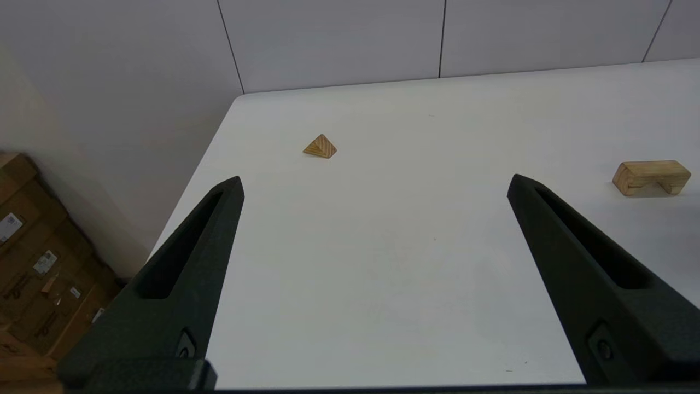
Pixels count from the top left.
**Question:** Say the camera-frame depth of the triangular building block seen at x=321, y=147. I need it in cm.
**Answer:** 52.8

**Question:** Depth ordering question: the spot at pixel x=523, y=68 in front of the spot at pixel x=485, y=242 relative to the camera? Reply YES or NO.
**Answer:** NO.

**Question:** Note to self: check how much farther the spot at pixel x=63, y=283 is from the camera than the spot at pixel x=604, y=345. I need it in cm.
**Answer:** 92.4

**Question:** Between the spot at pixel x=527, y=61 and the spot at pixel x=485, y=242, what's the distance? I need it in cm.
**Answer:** 50.0

